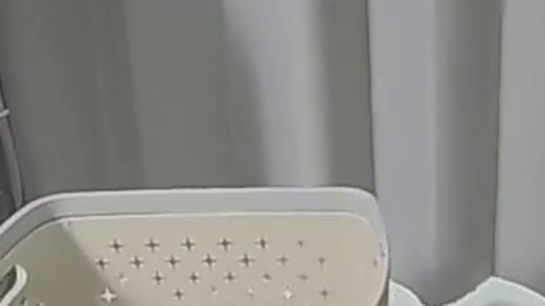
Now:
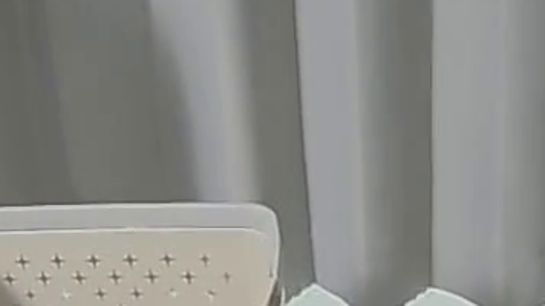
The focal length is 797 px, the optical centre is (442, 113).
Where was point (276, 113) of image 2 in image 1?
[348, 105]
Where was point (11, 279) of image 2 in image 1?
[104, 263]
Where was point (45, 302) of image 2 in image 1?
[136, 286]
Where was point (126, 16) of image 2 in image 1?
[200, 8]
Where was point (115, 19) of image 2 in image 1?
[190, 10]
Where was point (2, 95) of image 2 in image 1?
[72, 85]
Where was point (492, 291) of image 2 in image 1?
out of view
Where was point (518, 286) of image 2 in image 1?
out of view
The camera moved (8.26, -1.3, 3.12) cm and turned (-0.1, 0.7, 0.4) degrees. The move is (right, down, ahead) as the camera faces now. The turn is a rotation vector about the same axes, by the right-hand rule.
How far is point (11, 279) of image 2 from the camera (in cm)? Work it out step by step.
Match in image 1: (104, 263)
Lens distortion: too large to triangulate
Depth ≈ 77.3 cm
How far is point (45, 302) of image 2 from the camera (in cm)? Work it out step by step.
Match in image 1: (136, 286)
Lens distortion: too large to triangulate
Depth ≈ 78.5 cm
